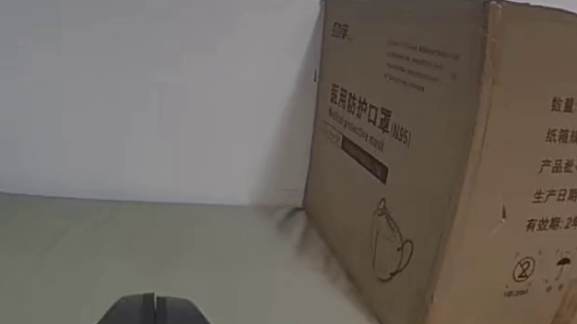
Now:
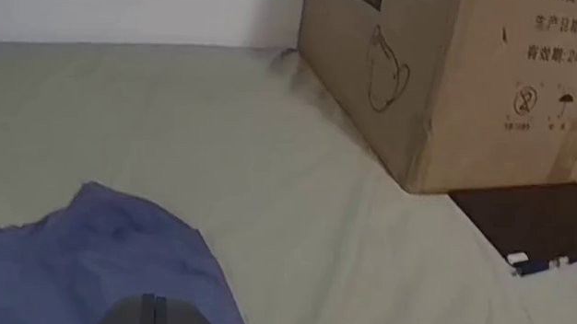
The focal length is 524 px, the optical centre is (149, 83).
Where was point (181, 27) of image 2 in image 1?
[189, 185]
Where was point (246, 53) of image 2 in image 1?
[253, 213]
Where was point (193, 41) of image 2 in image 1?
[201, 199]
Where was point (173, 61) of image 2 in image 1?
[182, 222]
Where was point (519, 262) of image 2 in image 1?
out of view
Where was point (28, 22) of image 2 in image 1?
[40, 174]
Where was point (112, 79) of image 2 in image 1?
[123, 242]
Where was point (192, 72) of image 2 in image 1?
[200, 235]
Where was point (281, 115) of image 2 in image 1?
[288, 282]
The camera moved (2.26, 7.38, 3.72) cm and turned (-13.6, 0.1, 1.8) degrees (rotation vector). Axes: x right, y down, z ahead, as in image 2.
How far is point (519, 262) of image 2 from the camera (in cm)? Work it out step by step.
Same point in image 1: out of view, so can't triangulate
Depth ≈ 48.4 cm
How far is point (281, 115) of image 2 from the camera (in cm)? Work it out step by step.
Same point in image 1: (288, 282)
Lens distortion: too large to triangulate
Depth ≈ 84.2 cm
